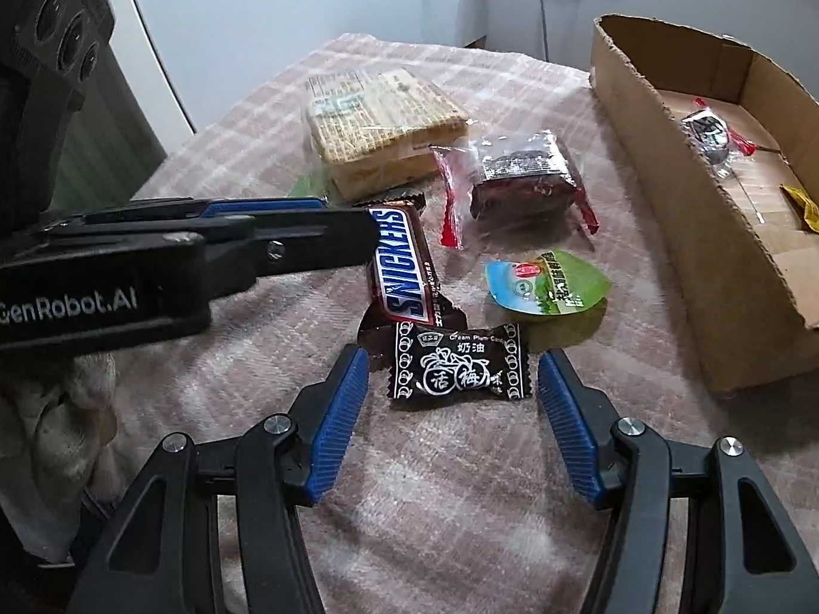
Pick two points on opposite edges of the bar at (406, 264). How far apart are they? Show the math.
Actual size: about 2.5 cm
Edges: (369, 273), (431, 259)
Apparent size = sqrt((431 - 369)^2 + (273 - 259)^2) = 64 px
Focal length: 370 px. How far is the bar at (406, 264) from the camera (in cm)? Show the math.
Distance from the camera = focal length * actual size / apparent size = 370 * 2.5 / 64 = 14.5 cm
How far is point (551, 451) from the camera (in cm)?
10.7
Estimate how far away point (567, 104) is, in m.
0.24
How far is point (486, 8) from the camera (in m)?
0.63
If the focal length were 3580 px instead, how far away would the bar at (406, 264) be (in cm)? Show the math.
Distance from the camera = focal length * actual size / apparent size = 3580 * 2.5 / 64 = 139.8 cm
